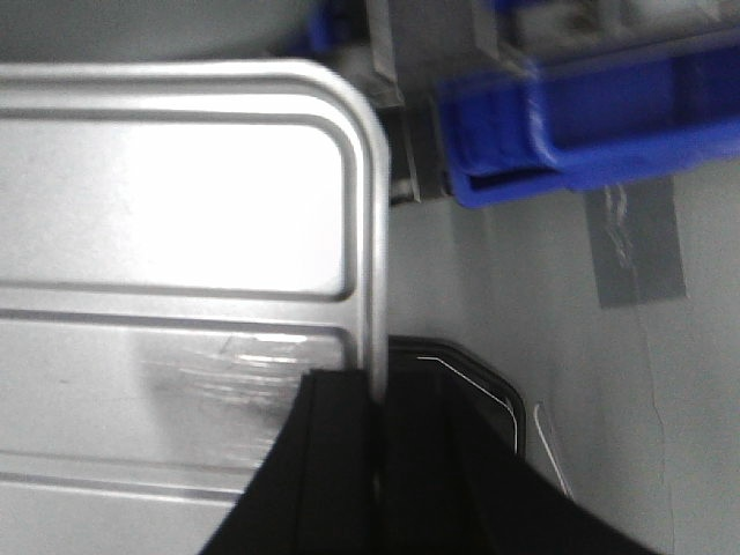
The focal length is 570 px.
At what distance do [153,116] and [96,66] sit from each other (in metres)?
0.03

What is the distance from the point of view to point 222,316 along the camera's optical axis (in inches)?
4.41

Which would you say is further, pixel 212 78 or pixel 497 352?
pixel 497 352

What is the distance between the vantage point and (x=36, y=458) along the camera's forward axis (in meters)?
0.12

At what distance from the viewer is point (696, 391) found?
89.3cm

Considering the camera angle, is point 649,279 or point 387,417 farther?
point 649,279

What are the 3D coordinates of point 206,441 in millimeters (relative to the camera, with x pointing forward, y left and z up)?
(119, 34, -38)

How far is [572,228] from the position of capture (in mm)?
967

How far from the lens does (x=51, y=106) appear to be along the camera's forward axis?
4.37 inches

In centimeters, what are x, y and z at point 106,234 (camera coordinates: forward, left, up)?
(11.1, 5.0, 0.5)

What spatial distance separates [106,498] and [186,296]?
0.05 meters

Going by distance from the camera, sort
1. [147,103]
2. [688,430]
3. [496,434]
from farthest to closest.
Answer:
[688,430]
[147,103]
[496,434]

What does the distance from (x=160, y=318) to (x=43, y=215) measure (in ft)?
0.10

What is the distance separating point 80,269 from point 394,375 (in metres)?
0.07

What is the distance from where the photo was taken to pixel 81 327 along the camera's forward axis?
115 mm

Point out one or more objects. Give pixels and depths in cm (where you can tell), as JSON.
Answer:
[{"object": "blue box", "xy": [579, 127]}, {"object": "tray", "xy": [174, 209], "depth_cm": 10.9}]

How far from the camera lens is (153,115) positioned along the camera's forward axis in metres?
0.11

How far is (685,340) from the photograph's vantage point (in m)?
0.91
